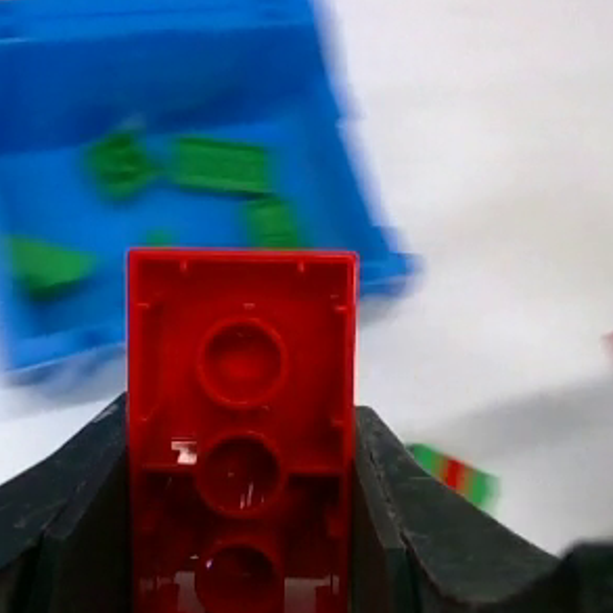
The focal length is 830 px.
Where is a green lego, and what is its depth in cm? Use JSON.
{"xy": [120, 162], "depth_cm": 46.3}
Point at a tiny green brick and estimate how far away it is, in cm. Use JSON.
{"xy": [212, 166], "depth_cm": 49.0}
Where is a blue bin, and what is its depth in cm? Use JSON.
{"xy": [82, 57], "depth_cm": 38.4}
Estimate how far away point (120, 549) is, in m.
0.116
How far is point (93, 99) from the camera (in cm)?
42.7
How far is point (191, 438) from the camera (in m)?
0.123
